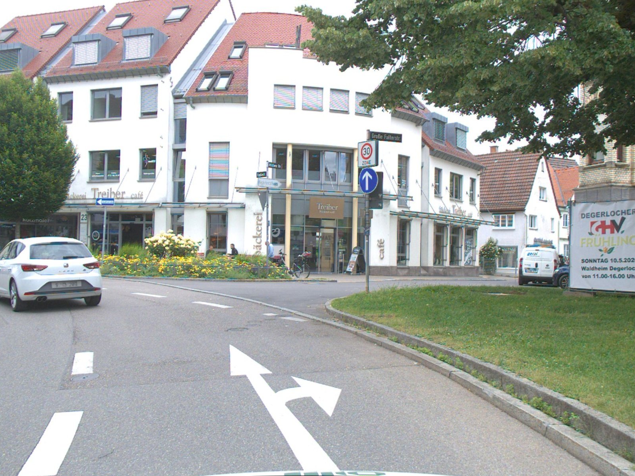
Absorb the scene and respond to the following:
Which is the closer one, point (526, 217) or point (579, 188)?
point (579, 188)

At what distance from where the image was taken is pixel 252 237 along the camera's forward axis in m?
31.9

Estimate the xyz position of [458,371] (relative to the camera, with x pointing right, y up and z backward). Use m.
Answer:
(1.55, -1.40, -7.10)

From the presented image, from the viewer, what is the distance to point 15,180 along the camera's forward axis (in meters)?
28.3

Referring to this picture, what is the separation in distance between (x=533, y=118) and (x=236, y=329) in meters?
10.9

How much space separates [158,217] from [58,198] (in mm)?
5049

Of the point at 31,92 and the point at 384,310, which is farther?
the point at 31,92

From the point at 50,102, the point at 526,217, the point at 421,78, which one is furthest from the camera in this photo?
the point at 526,217

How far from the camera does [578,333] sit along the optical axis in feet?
28.0

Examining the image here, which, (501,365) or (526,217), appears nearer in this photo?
(501,365)

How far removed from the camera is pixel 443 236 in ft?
131

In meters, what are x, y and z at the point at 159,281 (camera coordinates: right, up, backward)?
(-5.25, -1.38, -21.24)

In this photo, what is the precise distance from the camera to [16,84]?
29961mm

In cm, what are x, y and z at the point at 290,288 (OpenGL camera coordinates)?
(-82, -149, -1980)

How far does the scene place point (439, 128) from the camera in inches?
1589

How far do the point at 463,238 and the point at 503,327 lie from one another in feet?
111

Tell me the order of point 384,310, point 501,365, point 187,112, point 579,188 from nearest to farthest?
1. point 501,365
2. point 384,310
3. point 579,188
4. point 187,112

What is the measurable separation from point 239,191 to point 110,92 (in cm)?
1022

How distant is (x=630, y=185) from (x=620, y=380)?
22659 mm

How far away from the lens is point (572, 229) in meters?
13.9

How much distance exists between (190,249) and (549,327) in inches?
746

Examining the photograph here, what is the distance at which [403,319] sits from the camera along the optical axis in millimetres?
10120

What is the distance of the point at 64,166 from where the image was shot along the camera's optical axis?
3051 centimetres
